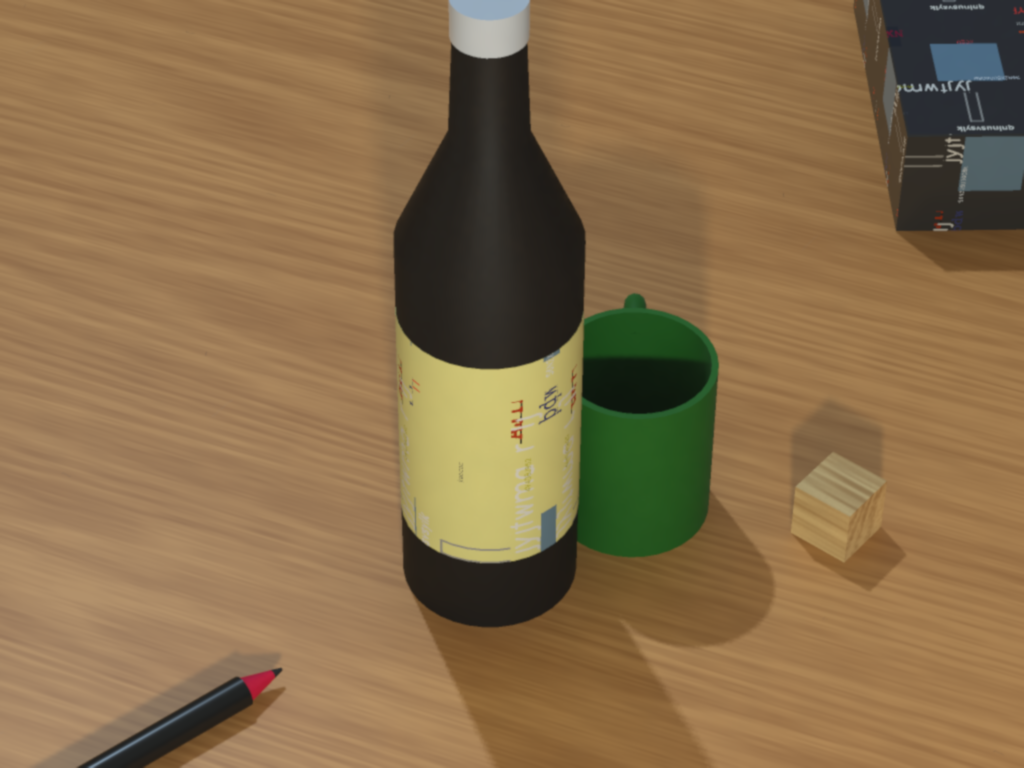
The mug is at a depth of 4 ft.
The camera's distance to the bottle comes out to 4 ft.
